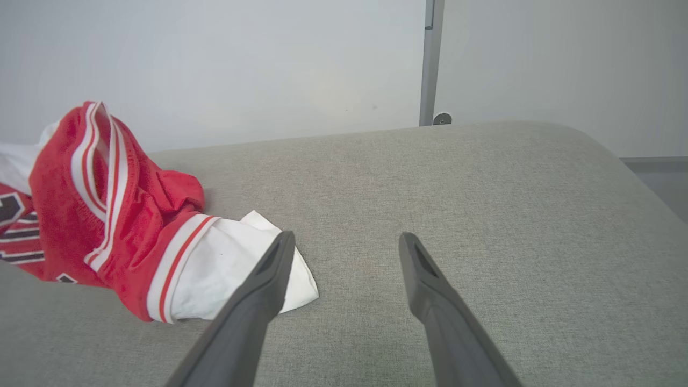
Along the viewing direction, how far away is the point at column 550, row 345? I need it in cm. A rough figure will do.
18cm

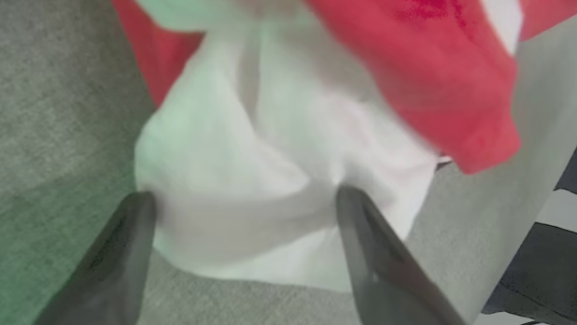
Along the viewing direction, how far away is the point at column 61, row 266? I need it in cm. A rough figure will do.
11cm

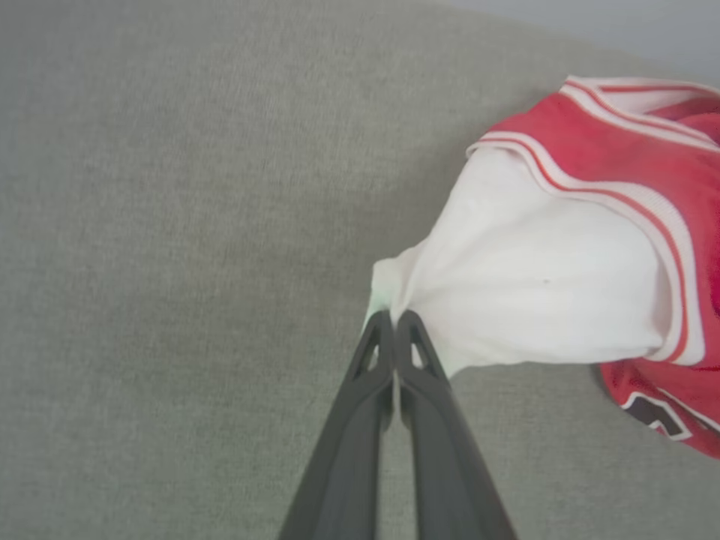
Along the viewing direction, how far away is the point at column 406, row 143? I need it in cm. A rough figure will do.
25cm

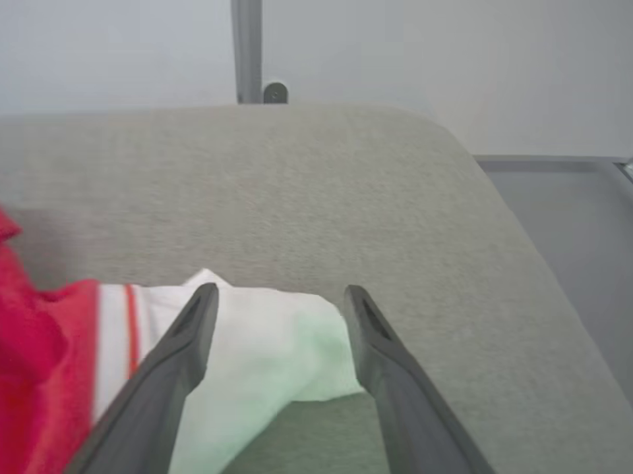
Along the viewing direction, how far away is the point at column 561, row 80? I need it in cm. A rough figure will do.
74cm

